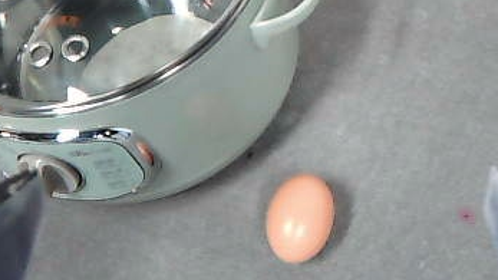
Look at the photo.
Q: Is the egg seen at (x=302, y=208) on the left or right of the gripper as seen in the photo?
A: right
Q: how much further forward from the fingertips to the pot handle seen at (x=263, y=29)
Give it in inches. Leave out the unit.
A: 10.3
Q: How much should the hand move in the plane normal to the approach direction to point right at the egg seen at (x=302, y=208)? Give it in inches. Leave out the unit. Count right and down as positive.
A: 0.6, 6.3
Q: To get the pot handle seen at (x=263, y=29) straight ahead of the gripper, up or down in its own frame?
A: down
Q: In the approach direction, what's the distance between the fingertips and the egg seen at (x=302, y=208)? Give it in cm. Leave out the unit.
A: 23.1
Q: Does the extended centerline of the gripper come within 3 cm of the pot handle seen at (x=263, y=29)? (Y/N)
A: N
